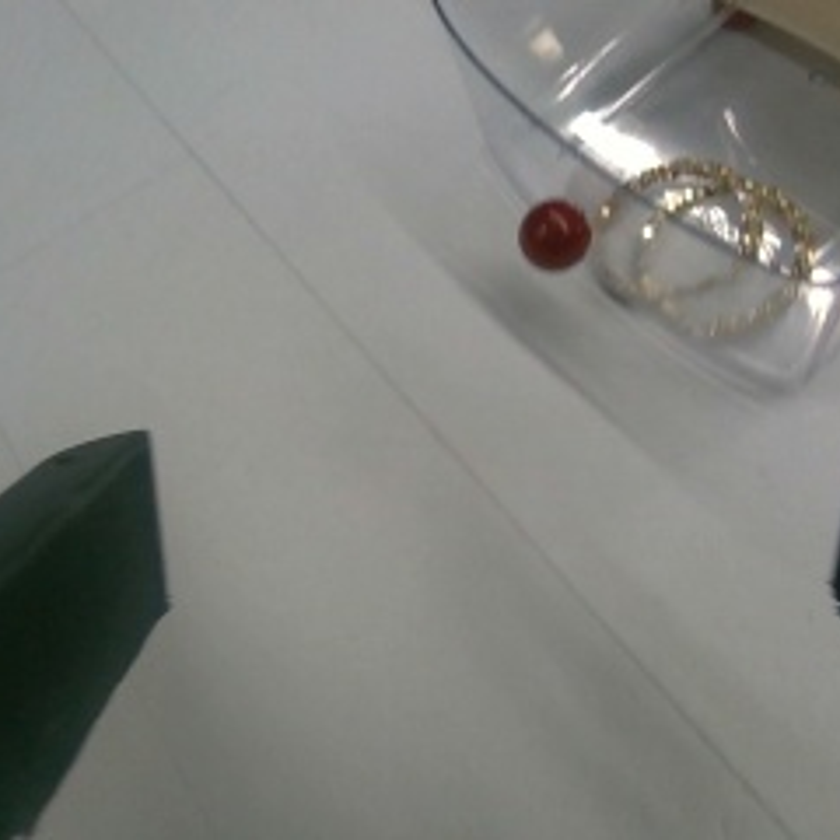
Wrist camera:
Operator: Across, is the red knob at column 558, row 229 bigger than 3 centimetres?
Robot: no
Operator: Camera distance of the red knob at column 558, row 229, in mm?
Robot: It's 175 millimetres away.
